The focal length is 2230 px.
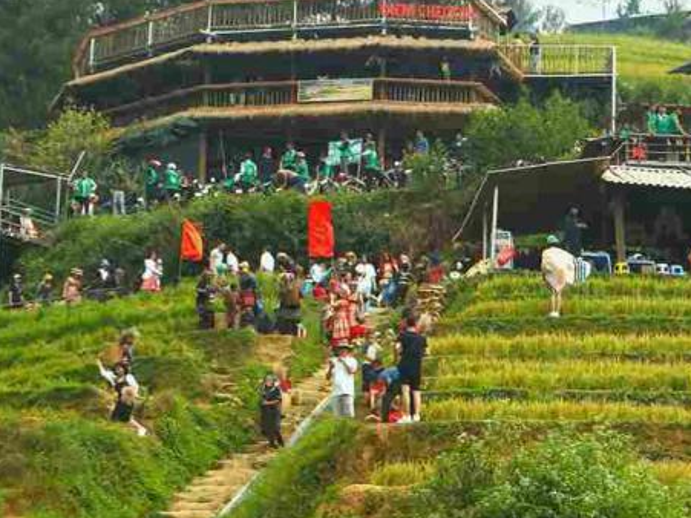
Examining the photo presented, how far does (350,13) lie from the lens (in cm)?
6389

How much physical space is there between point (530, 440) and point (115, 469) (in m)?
5.58

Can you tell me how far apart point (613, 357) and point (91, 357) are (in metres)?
8.78

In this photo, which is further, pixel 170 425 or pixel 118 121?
pixel 118 121

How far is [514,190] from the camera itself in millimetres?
46121

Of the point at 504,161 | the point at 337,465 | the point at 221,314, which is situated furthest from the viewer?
the point at 504,161

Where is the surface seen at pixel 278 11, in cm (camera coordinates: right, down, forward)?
(-194, -715, 6468)

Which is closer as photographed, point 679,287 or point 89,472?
point 89,472

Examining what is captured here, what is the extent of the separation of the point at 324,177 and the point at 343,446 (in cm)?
2908

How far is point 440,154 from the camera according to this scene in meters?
54.3

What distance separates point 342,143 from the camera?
193ft

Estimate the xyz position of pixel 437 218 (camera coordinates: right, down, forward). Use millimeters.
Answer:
(2102, -929, 51163)

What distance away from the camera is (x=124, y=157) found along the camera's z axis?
6295cm

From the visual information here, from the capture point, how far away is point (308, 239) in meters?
50.0

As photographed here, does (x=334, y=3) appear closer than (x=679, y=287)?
No

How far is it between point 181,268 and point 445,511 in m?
29.4

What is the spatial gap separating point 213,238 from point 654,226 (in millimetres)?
10782

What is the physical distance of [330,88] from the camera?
2433 inches

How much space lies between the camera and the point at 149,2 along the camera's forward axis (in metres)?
78.5

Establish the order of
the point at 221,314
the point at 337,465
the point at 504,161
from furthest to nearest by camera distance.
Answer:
1. the point at 504,161
2. the point at 221,314
3. the point at 337,465

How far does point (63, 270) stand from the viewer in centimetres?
5187

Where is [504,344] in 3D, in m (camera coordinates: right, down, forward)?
(2.58, 1.39, 36.22)

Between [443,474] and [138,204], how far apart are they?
3659 cm
